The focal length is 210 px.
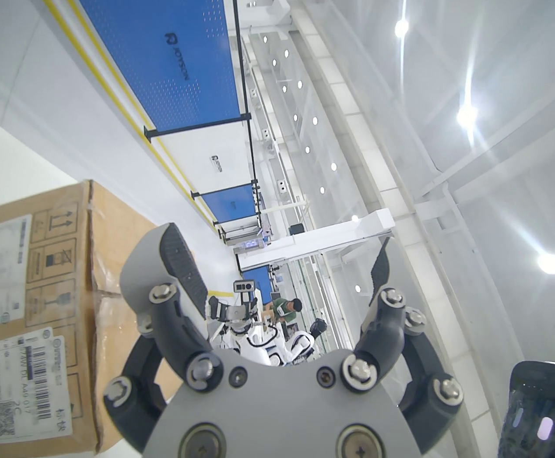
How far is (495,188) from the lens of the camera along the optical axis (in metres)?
4.404

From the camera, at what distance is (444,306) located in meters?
5.993

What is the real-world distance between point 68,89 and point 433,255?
8332 mm

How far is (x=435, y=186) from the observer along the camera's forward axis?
6075 millimetres

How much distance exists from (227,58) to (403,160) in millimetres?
7011

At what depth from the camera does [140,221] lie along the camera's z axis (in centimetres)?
28.9

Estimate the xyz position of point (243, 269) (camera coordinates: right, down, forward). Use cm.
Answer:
(-113.2, 133.3, 696.7)

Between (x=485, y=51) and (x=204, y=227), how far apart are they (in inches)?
267.32

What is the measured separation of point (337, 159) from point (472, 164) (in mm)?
4311

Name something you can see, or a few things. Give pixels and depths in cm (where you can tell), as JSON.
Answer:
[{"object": "white label", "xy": [33, 380]}, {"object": "box", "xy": [54, 305], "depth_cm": 16.5}]

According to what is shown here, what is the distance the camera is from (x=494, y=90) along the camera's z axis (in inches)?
149.19

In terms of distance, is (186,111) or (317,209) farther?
(317,209)

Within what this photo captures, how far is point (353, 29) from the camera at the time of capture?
6.740 m

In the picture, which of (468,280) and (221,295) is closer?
(221,295)

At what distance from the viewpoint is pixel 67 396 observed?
0.143m

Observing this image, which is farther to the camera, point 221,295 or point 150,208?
point 221,295

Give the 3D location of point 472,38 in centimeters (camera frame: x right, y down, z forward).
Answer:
(414.1, -408.2, 377.6)

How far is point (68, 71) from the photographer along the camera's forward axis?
1.240 meters
